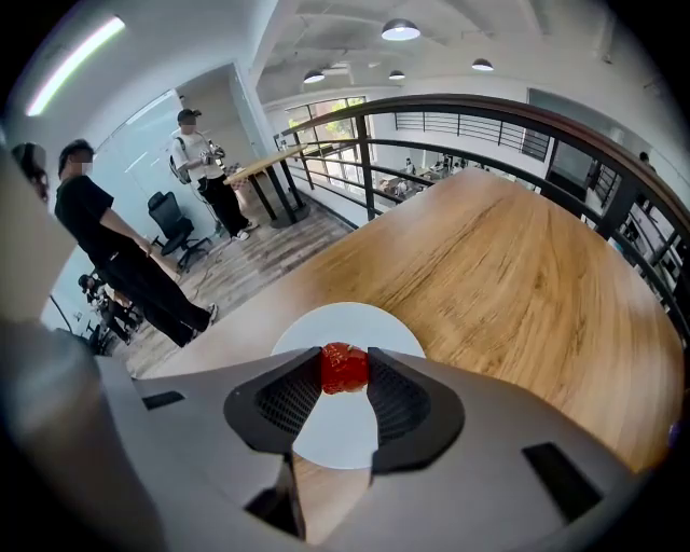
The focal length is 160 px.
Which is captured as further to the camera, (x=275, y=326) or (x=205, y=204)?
(x=205, y=204)

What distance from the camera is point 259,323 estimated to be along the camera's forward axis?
200 mm

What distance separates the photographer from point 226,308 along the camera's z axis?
1141mm

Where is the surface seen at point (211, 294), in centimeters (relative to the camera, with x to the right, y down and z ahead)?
(-122.0, 19.7, 127.0)

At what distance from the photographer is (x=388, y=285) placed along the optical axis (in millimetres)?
194

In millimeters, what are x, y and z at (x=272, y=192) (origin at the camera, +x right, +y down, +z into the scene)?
(-1217, -1402, 2503)

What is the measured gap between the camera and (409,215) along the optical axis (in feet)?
0.89

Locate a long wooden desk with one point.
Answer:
(508,280)

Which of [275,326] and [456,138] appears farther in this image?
[456,138]

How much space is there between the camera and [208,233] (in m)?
1.94

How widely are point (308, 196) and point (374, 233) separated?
205.0cm

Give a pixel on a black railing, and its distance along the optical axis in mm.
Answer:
[369,179], 1058 mm

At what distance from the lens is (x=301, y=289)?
8.64 inches

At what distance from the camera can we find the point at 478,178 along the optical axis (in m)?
0.32

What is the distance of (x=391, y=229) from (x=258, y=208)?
254.7cm

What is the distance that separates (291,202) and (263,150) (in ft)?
3.25

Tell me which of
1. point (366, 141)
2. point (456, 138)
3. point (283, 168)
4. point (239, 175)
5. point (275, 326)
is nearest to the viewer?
point (275, 326)

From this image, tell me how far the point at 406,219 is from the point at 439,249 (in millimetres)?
86

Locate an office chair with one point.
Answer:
(169, 226)

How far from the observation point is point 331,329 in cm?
17.1
